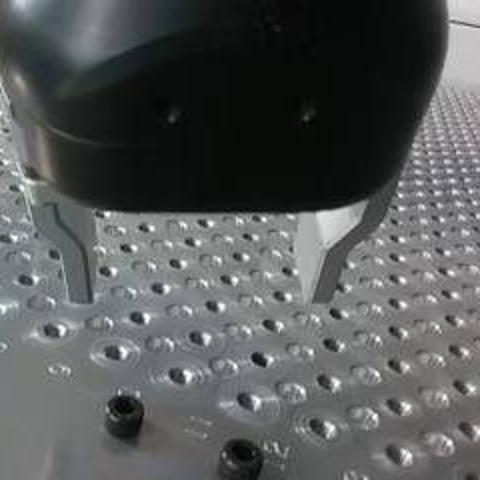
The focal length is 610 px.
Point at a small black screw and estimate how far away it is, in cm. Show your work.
Pixel: (241, 459)
Edge pixels: (219, 459), (263, 459)
Size in pixels = 263 - 219 = 44 px
Actual size ≈ 1.0 cm
Distance = focal length × actual size / size in pixels = 610 × 1.0 / 44 = 13.9 cm
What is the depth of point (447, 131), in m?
0.47
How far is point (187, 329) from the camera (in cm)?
19.1
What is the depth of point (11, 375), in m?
0.16
